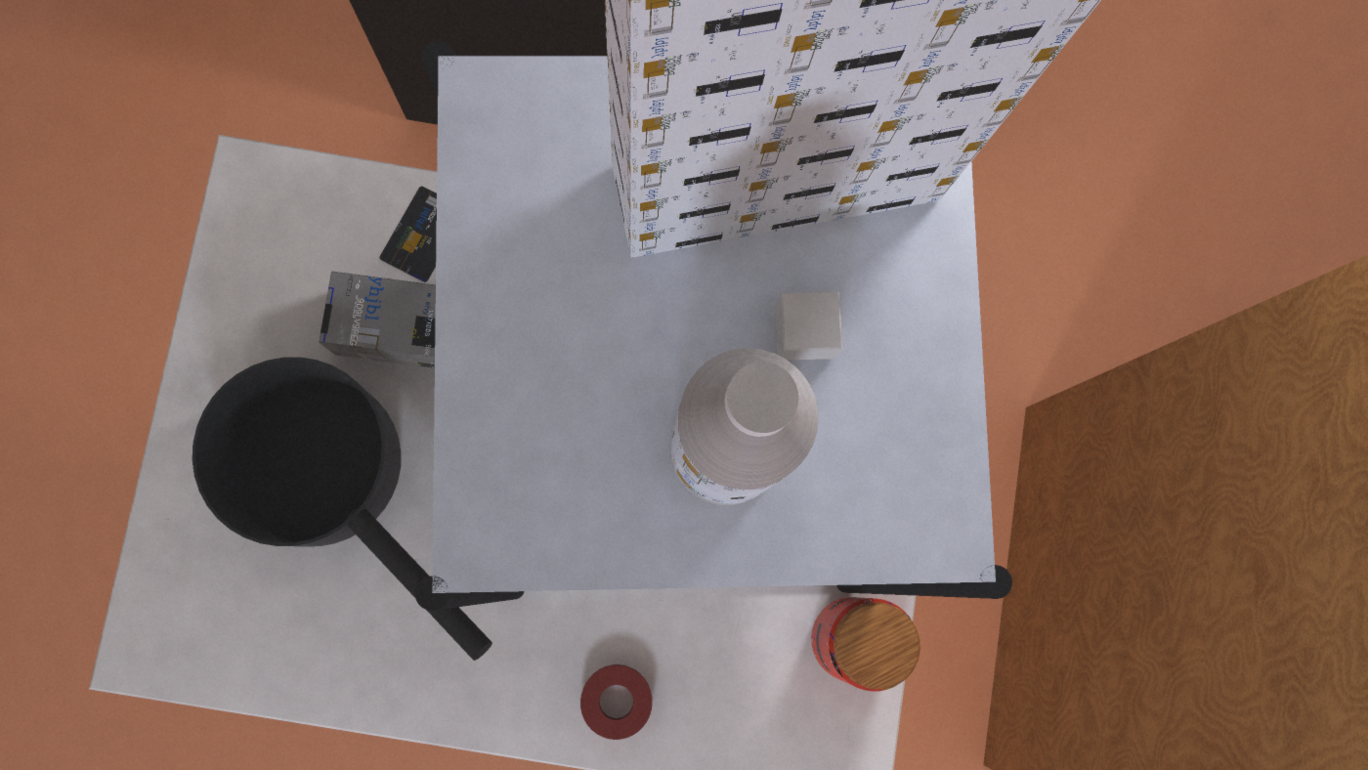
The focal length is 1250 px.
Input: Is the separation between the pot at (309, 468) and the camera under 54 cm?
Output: No.
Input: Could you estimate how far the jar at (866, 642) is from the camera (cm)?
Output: 107
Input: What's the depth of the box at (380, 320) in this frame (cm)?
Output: 117
